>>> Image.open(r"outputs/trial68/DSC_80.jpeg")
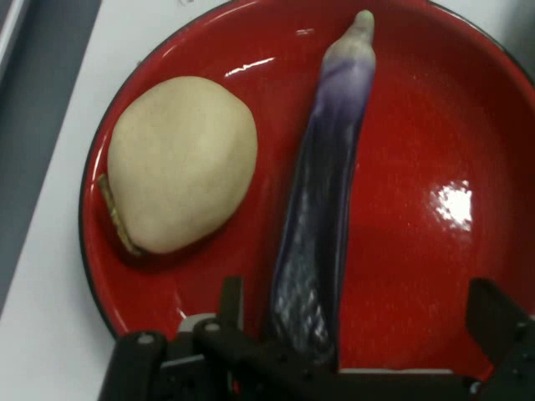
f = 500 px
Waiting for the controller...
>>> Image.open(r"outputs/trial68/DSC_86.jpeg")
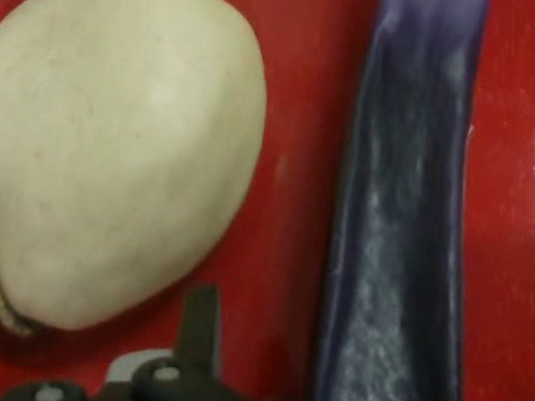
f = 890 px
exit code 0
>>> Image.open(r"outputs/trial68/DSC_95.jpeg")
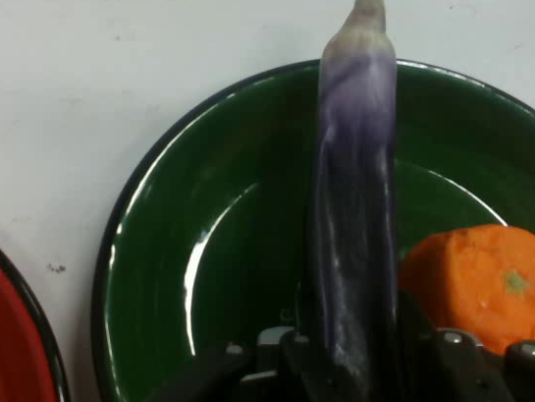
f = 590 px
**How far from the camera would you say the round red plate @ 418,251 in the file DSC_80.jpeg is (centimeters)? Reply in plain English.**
The camera sees the round red plate @ 418,251 in the file DSC_80.jpeg at a depth of 27.0cm.

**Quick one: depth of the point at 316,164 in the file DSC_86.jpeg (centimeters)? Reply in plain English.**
The point at 316,164 in the file DSC_86.jpeg lies at roughly 25.2cm from the camera.

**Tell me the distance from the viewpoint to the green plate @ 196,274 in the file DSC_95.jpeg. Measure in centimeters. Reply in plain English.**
The camera is separated from the green plate @ 196,274 in the file DSC_95.jpeg by 25.0cm.

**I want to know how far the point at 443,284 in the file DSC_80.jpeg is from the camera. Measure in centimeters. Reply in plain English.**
The photo places the point at 443,284 in the file DSC_80.jpeg at a depth of 26.3cm.

